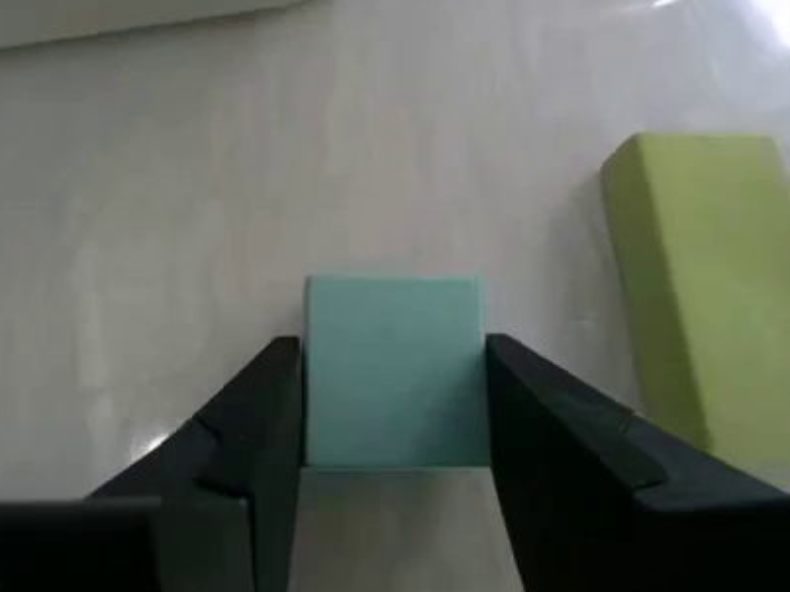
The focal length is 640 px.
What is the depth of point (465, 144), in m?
0.137
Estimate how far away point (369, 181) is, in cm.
13.2
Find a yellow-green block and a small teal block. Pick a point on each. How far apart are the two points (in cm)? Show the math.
Yellow-green block: at (728, 289), depth ≈ 11.4 cm
Small teal block: at (391, 396), depth ≈ 9.5 cm
Gap across the image ≈ 6.4 cm
Depth gap = 11.4 − 9.5 = 1.9 cm
Total distance = √(gap across the image² + depth gap²) = √(6.4² + 1.9²) = 6.7 cm
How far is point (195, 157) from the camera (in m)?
0.130
